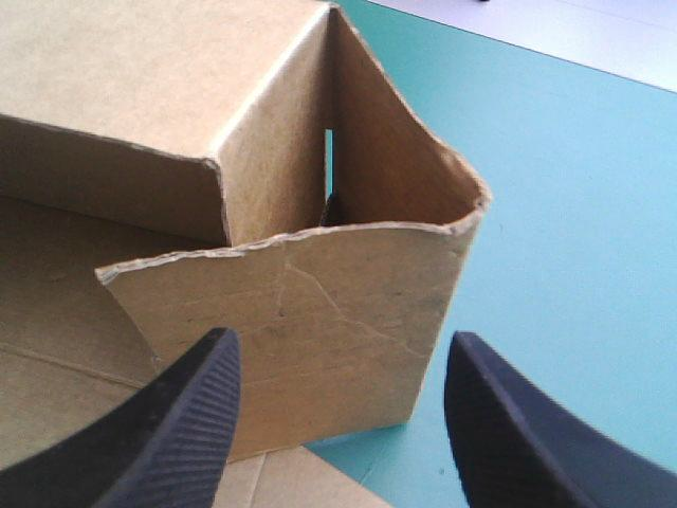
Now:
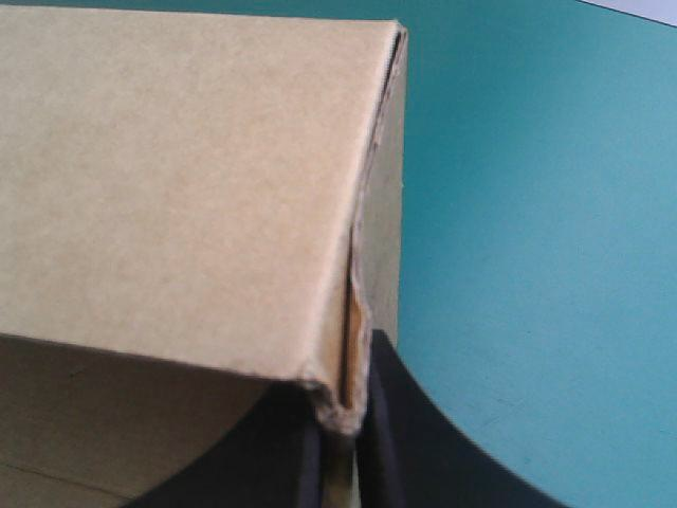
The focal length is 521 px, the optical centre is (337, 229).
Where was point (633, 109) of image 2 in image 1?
[438, 91]
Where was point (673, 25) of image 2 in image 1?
[466, 33]
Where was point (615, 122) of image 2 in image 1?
[426, 100]
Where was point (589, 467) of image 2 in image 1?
hidden
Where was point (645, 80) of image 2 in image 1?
[447, 71]
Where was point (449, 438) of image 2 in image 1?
on the gripper
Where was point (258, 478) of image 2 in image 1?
on the gripper
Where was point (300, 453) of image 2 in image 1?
on the gripper
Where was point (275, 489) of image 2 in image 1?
on the gripper
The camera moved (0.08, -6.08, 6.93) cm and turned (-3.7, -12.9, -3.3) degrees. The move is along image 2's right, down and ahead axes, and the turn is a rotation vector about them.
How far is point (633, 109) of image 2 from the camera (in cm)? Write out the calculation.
Same point in image 1: (438, 91)
Lens distortion: small
With the camera's turn undone = (438, 91) rotated by (3.7, 12.9, 3.3) degrees = (581, 52)
Shift in y = 52 - 109 = -57 px
Pixels from centre = 52 - 229 = -177 px
Depth = (focal length · move down - pixels from centre · move ahead) / shift = (521 · (-6.08) - (-177) · 6.93) / (-57) = (-3167.68 - (-1226.61)) / (-57) = -1941.07 / (-57) = 34.1 cm
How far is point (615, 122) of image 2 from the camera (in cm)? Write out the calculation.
Same point in image 1: (426, 100)
Lens distortion: small
With the camera's turn undone = (426, 100) rotated by (3.7, 12.9, 3.3) degrees = (566, 63)
Shift in y = 63 - 122 = -59 px
Pixels from centre = 63 - 229 = -166 px
Depth = (focal length · move down - pixels from centre · move ahead) / shift = (521 · (-6.08) - (-166) · 6.93) / (-59) = (-3167.68 - (-1150.38)) / (-59) = -2017.3 / (-59) = 34.2 cm
